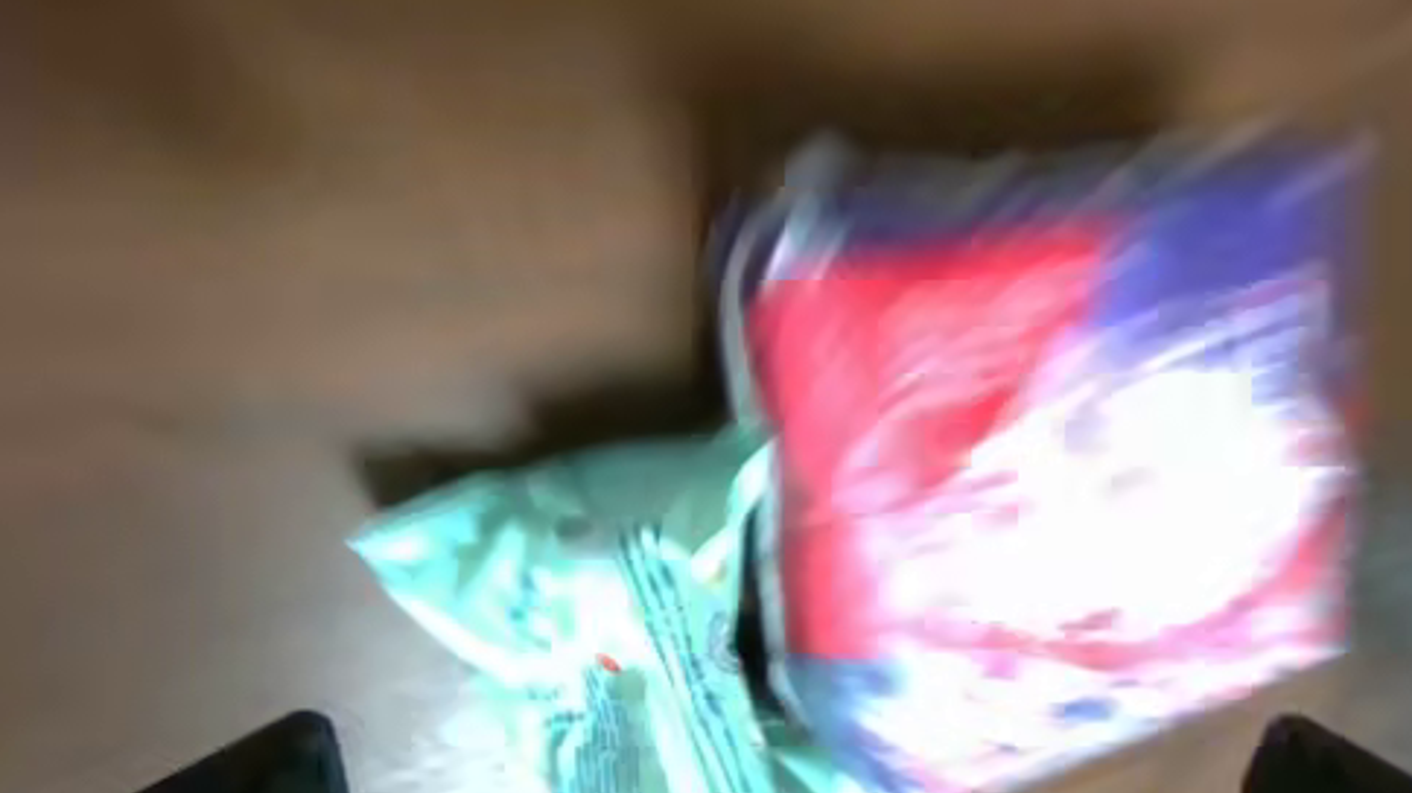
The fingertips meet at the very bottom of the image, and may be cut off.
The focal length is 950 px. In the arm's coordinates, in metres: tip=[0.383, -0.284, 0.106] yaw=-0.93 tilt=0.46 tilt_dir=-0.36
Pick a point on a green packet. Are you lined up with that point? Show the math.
Green packet: at (561, 564)
Going straight down, the gripper lands at: (603, 525)
Offset right in the image: about -0.008 m
Offset up in the image: about -0.007 m
Image right, in the arm's axes = (cos(yaw), sin(yaw)) = (cos(-0.93), sin(-0.93)) = (0.598, -0.802)
Image up, in the arm's axes = (-sin(yaw), cos(yaw)) = (0.802, 0.598)
Move = offset right * image right + offset up * image up = -0.008 * (0.598, -0.802) + (-0.007) * (0.802, 0.598) = (-0.010, 0.002) m
Target = tip + move = (0.383, -0.284) + (-0.010, 0.002) = (0.373, -0.282) m
Distance to move = sqrt((-0.010)^2 + 0.002^2) = 0.010 m
Lined up (within 0.02 m)? 0.010 < 0.02, so yes
